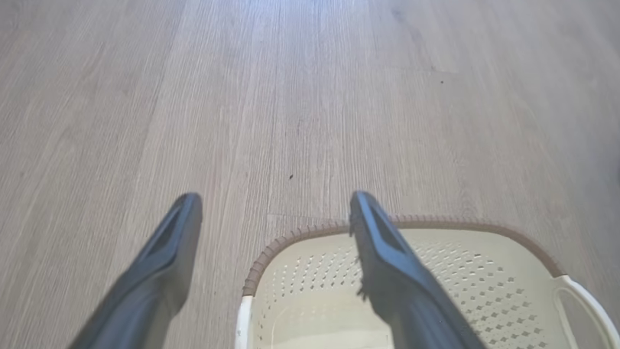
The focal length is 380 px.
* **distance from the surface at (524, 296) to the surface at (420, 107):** 35.1 centimeters
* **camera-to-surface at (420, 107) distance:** 64.1 centimeters
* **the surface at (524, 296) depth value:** 38.1 centimeters
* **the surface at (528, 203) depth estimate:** 57.6 centimeters
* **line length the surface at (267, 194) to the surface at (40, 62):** 44.0 centimeters
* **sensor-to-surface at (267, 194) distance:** 51.7 centimeters
